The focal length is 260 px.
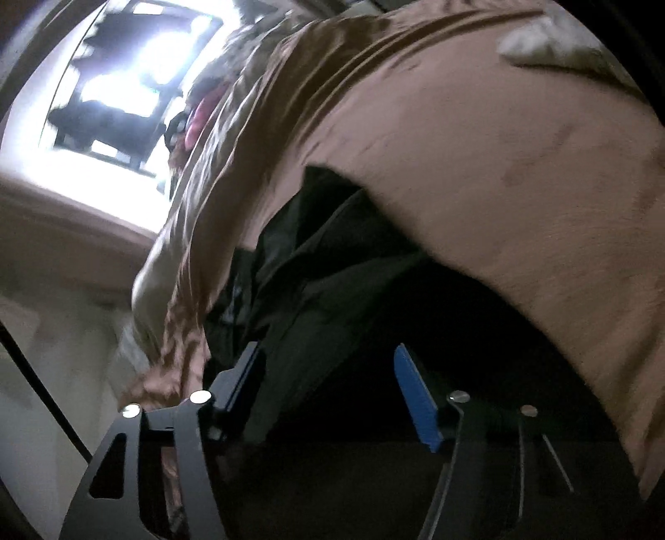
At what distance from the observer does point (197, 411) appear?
0.206 feet

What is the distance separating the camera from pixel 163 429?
0.06m

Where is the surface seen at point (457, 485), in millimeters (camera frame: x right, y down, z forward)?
(27, 43, 38)

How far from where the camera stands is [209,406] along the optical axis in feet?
0.22

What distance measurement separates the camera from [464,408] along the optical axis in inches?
2.44

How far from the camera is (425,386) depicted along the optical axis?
0.08m

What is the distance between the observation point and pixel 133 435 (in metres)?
0.05

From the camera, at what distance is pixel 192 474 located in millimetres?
40

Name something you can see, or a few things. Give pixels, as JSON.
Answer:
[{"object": "brown bedspread", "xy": [499, 166]}, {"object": "pale pillow", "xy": [549, 42]}]

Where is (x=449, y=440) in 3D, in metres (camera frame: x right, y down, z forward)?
(0.033, 0.043, 0.057)

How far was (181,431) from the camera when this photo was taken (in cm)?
5.4
